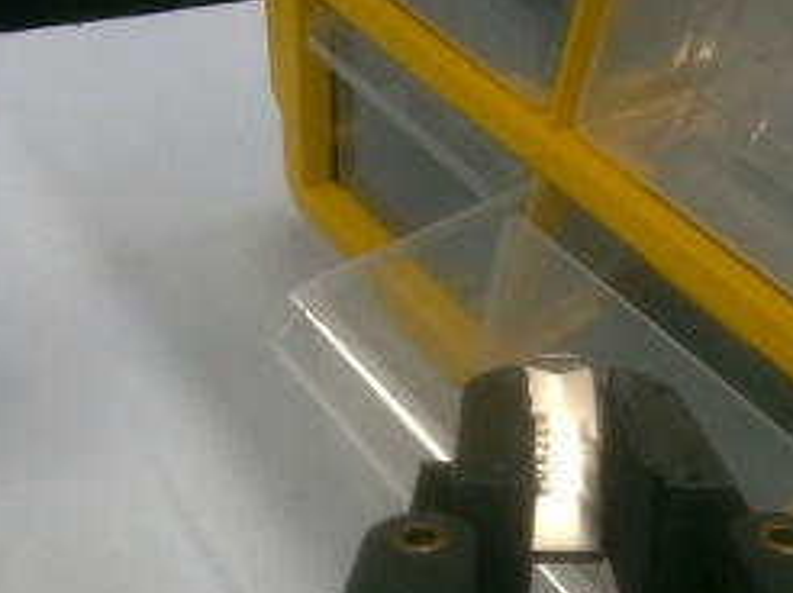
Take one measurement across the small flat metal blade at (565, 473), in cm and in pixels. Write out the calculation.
Real size ≈ 2.4 cm
Edge pixels: (562, 372), (569, 552)
Apparent size = √((569 - 562)² + (552 - 372)²) = 180 px
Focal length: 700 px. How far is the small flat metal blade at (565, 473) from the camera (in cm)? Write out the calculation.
Depth = focal length · real size / apparent size = 700 · 2.4 / 180 = 9.3 cm
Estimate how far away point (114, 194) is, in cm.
31.9
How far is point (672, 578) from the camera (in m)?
0.074
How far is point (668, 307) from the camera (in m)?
0.196
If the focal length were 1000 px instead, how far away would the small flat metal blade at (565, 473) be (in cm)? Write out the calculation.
Depth = focal length · real size / apparent size = 1000 · 2.4 / 180 = 13.3 cm
